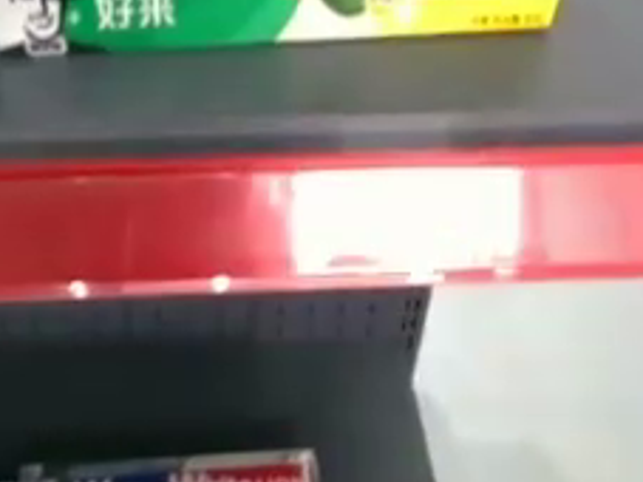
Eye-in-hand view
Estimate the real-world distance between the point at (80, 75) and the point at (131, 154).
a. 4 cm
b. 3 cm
a
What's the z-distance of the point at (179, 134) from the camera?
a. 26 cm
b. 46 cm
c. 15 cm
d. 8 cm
a
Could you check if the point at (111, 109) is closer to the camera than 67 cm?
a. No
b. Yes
b
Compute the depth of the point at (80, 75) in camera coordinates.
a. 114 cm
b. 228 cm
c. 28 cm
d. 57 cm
c
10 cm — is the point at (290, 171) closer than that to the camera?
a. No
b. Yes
a
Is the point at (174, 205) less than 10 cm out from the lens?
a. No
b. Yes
a
